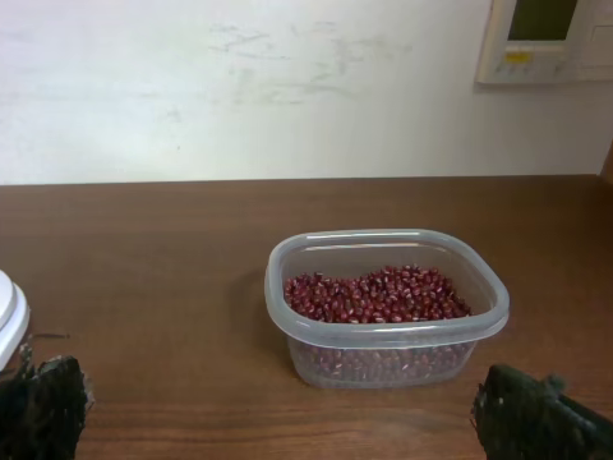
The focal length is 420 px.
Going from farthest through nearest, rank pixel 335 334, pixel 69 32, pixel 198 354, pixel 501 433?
pixel 69 32, pixel 198 354, pixel 335 334, pixel 501 433

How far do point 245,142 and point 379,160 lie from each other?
0.20 m

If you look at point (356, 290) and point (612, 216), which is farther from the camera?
point (612, 216)

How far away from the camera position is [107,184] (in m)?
0.60

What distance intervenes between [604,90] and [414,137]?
288 mm

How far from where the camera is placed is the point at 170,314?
1.182ft

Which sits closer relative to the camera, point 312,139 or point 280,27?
point 280,27

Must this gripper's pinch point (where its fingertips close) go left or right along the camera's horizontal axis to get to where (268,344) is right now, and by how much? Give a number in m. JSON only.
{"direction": "left", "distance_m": 0.026}

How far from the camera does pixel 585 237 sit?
0.51 meters

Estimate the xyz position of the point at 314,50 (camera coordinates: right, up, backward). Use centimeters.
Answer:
(1.0, 23.8, -54.9)

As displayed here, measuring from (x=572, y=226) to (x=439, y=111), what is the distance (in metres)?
0.23

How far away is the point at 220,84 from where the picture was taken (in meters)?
0.55

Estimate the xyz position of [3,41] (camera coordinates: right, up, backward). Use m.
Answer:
(-0.380, 0.236, -0.495)

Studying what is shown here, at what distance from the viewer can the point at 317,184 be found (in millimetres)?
615

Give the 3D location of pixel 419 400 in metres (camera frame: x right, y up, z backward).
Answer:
(0.079, -0.120, -0.294)

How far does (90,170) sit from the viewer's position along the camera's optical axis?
59.0 cm

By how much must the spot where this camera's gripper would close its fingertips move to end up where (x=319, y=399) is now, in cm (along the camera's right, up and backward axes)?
(1.4, -8.4, -19.7)

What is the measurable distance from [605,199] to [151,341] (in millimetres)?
629

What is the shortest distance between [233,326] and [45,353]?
0.486 ft

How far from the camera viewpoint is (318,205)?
56.0 centimetres

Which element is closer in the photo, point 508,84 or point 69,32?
point 69,32

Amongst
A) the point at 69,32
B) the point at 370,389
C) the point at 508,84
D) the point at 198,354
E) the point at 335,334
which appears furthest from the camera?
the point at 508,84

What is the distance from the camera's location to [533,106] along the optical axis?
627mm

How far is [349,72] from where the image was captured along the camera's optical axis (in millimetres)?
568

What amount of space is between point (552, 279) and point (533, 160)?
1.017ft

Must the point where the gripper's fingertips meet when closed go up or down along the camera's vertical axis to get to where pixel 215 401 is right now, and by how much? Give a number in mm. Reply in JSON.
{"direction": "down", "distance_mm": 85}

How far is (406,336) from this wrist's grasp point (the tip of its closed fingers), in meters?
0.17
